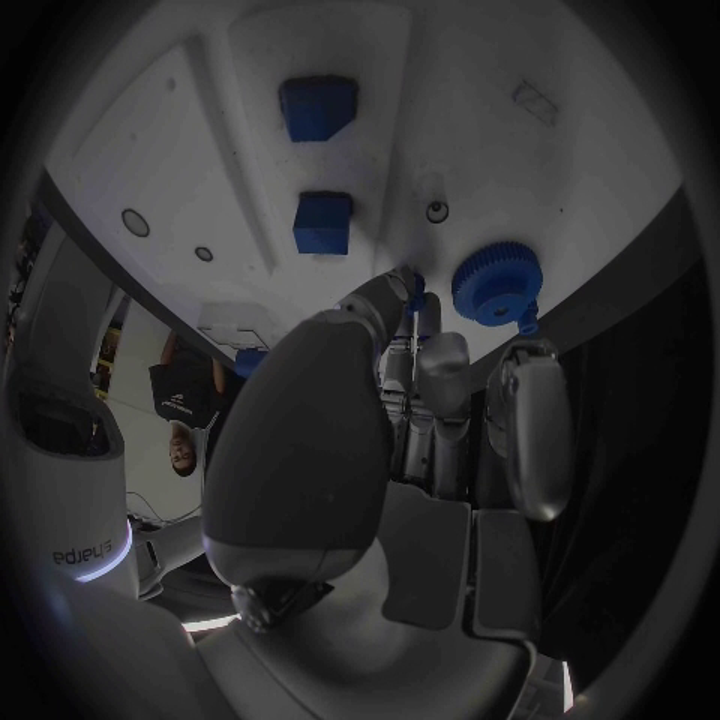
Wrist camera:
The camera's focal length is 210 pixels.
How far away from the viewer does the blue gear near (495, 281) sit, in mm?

95 millimetres

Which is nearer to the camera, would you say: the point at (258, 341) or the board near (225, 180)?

the board near (225, 180)

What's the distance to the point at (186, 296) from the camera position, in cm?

14.5 centimetres

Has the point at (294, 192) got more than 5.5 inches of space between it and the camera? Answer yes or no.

no

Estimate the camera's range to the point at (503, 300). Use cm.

9.8 centimetres

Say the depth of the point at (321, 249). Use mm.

78 millimetres

